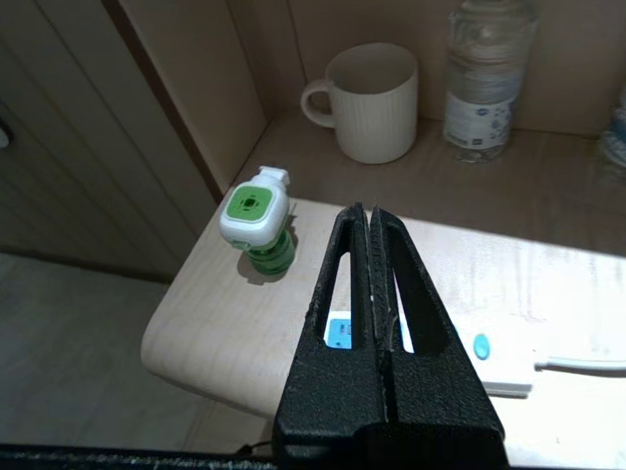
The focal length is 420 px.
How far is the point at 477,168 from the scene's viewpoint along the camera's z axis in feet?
1.421

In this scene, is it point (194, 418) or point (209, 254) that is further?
point (194, 418)

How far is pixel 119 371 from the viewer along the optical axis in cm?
115.7

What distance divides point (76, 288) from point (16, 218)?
0.863ft

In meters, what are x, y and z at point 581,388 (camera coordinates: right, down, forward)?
(0.192, 0.110, 0.289)

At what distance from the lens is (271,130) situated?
522mm

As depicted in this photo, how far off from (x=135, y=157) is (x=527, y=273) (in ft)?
2.339

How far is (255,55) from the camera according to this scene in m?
0.477

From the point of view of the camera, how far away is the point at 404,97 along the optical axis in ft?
1.302

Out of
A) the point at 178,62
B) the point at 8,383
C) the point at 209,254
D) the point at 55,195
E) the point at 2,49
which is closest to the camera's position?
the point at 178,62

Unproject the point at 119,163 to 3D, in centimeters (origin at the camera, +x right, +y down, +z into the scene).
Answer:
(-37.8, -14.0, 84.2)

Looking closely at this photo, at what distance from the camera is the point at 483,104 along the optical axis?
0.373 m

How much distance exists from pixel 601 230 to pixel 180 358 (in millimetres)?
389

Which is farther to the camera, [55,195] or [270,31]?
[55,195]

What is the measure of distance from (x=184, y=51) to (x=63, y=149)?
2.061 ft

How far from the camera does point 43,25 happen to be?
1.994 feet

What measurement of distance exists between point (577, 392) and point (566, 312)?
63 mm

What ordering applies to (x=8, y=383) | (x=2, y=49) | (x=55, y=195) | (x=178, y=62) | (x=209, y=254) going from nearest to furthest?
(x=178, y=62), (x=209, y=254), (x=2, y=49), (x=55, y=195), (x=8, y=383)

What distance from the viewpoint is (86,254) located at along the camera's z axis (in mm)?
1303

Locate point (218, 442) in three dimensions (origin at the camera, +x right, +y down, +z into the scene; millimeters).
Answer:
(-223, 489, 1001)

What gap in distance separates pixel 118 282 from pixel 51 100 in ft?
2.317

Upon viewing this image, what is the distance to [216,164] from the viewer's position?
1.451 ft

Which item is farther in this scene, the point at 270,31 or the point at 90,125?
the point at 90,125
